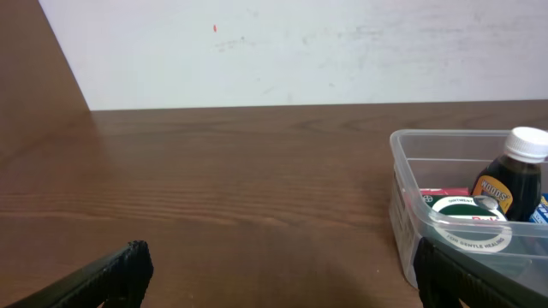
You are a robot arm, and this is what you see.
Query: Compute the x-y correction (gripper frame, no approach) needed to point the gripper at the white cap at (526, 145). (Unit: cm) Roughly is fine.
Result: Right by 21 centimetres and down by 2 centimetres
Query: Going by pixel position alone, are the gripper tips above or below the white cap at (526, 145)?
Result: Below
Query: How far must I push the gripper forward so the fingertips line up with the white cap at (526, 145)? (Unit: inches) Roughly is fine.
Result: 6 inches
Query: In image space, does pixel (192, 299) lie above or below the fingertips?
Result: Below
